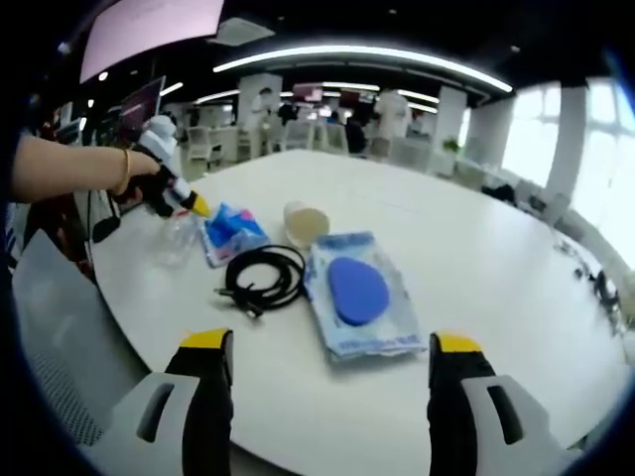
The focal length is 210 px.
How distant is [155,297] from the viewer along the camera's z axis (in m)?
0.209

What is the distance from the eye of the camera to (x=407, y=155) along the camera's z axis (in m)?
2.110

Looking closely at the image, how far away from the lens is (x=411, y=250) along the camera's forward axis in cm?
37.0

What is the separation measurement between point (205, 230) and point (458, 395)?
0.412 meters

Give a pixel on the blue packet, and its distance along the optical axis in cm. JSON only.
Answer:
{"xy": [225, 233], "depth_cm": 32.9}

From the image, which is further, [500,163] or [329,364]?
[500,163]

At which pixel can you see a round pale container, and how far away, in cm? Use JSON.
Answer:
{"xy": [306, 223], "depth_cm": 32.3}

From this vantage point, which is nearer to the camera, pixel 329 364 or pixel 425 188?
pixel 329 364

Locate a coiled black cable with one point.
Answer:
(260, 276)

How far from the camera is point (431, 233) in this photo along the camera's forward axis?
0.436m

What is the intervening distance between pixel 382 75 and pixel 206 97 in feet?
15.578

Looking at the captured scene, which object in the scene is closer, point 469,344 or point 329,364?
point 469,344

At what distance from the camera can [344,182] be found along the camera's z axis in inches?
26.14

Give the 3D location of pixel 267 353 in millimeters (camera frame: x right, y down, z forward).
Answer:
(-61, 114, 184)

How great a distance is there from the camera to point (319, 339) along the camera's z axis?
206 mm

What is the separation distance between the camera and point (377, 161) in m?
2.392

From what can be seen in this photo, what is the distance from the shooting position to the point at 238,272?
0.270 meters

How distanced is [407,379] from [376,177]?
73.7 centimetres

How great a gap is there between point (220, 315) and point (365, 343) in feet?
0.542

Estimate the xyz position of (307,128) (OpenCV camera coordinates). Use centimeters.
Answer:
(-32.1, -177.2, 295.9)

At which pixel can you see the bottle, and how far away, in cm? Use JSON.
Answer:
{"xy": [180, 238], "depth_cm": 32.8}
